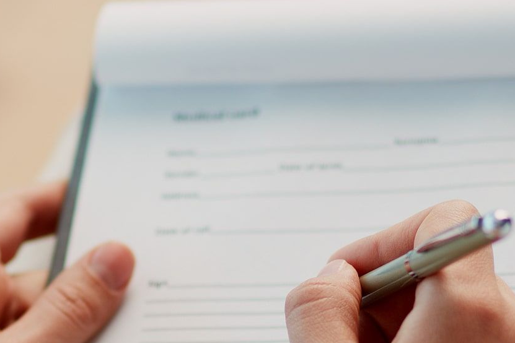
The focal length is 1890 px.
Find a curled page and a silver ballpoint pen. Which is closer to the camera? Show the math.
Curled page: at (427, 31), depth ≈ 64.6 cm
Silver ballpoint pen: at (435, 254), depth ≈ 51.8 cm
Compare the depths: 51.8 < 64.6
Closer to the camera: silver ballpoint pen
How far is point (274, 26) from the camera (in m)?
0.662
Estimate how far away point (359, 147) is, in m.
0.649
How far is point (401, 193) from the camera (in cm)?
63.4
